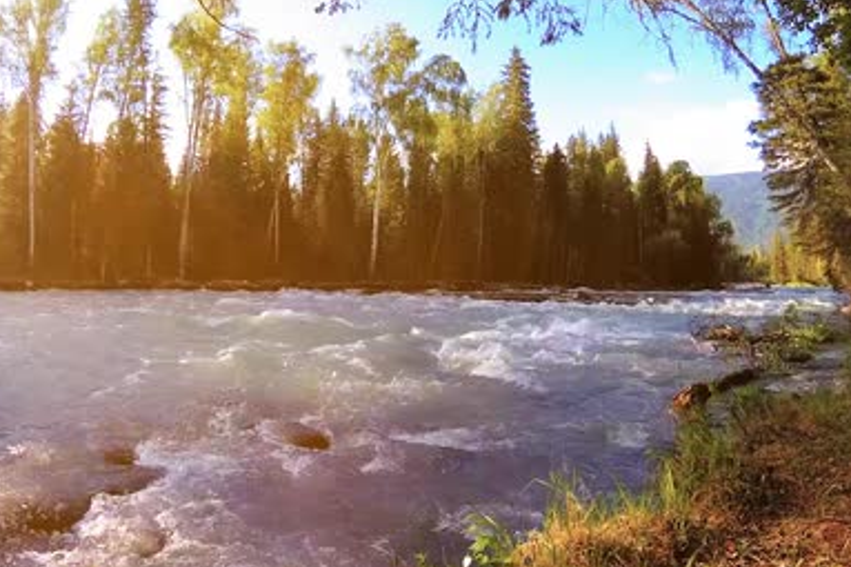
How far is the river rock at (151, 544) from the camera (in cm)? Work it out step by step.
Opposite edges: (131, 542), (167, 542)
Actual span ≈ 24.8 cm
Span in pixels = 167 - 131 = 36 px
Focal length ≈ 680 px
Depth = focal length × actual span / span in pixels = 680 × 24.8 / 36 = 468.4 cm
